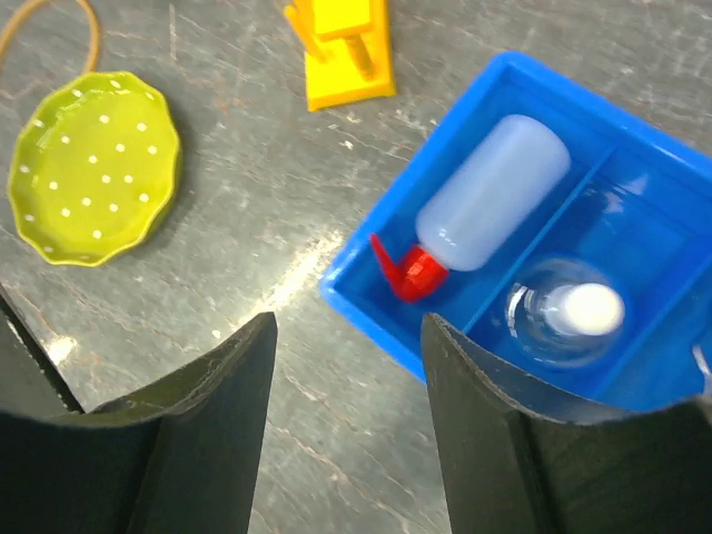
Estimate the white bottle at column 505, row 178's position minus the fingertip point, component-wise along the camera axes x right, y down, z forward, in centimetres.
(10.3, -8.0, 13.9)

